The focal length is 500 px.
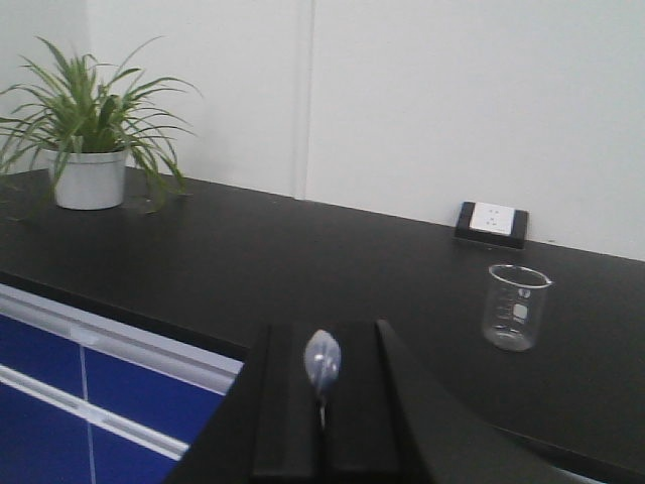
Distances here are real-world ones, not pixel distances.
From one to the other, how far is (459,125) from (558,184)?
0.248 meters

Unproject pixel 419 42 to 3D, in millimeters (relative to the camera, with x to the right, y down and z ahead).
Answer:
(220, -410, 1115)

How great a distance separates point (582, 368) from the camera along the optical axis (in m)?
0.615

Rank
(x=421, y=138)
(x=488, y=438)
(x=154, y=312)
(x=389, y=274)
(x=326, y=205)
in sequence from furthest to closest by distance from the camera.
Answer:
(x=326, y=205), (x=421, y=138), (x=389, y=274), (x=154, y=312), (x=488, y=438)

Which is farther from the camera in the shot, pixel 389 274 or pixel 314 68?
pixel 314 68

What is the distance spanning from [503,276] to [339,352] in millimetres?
610

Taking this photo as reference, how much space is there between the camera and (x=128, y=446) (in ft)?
2.574

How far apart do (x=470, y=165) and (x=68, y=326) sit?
870 millimetres

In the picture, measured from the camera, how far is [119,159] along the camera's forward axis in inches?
43.49

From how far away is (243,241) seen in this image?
38.29 inches

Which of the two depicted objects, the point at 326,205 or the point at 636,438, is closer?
the point at 636,438

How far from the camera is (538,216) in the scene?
3.638ft

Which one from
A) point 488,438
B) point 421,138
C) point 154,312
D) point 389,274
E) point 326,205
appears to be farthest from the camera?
point 326,205

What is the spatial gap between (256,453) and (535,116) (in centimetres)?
112.2

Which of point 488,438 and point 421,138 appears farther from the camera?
point 421,138

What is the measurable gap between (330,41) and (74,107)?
591 millimetres

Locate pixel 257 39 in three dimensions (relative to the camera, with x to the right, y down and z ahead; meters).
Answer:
(-0.163, -0.475, 1.268)

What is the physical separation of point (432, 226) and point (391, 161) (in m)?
0.187

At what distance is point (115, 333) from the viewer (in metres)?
0.717

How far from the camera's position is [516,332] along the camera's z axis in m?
0.629

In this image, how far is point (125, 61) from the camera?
144.4 centimetres

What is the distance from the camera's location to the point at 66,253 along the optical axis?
0.852 m

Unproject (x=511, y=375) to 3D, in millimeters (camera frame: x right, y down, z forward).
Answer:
(224, 177, 589)
